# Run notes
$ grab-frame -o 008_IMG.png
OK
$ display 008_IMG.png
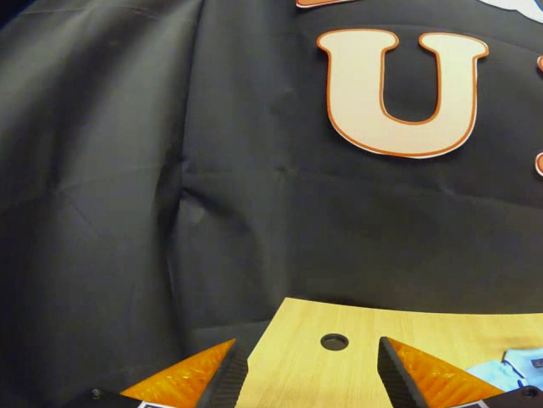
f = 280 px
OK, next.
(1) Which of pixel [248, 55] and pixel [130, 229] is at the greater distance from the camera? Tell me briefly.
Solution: It would be pixel [248, 55].
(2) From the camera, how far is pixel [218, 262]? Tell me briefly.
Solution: 559 mm or so.
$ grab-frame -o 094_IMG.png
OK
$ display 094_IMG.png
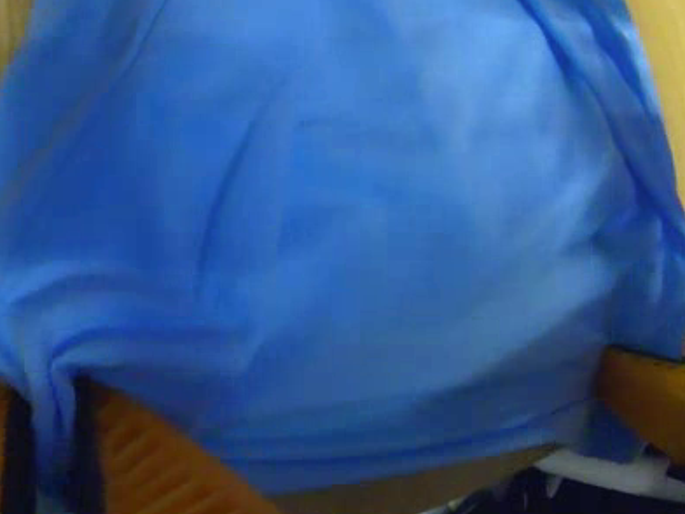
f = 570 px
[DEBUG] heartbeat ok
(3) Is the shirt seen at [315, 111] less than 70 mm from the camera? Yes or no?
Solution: No.
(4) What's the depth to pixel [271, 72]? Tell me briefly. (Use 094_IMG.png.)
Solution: Somewhere near 158 mm.
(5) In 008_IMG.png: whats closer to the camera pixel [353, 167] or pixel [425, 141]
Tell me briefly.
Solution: The closer one is pixel [425, 141].
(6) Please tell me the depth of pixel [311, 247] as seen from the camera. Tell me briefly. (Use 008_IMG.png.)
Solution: That's 581 mm.
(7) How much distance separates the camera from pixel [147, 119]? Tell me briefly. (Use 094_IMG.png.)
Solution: About 137 mm.
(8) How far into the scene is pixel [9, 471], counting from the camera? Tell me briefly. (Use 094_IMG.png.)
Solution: Approximately 93 mm.
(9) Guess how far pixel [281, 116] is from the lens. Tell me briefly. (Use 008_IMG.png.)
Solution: Maybe 558 mm.
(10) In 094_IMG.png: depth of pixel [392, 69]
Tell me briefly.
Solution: Depth: 182 mm.
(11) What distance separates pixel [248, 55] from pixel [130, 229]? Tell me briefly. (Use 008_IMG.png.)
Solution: About 453 mm.
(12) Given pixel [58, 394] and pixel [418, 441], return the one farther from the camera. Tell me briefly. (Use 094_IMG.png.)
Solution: Pixel [418, 441], I'd say.
